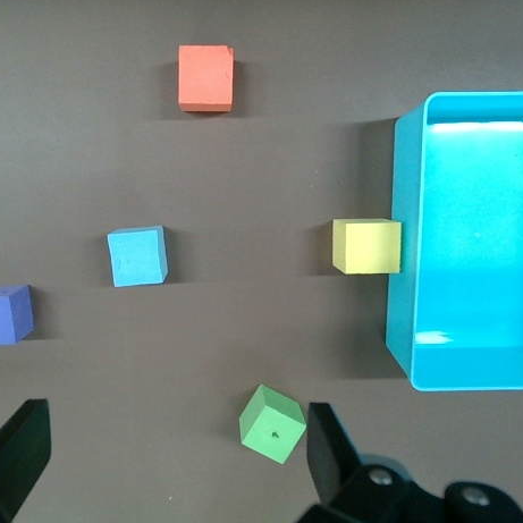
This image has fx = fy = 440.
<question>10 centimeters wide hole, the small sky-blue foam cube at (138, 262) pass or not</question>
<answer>yep</answer>
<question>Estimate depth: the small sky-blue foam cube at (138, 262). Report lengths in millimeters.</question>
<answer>around 511 millimeters</answer>
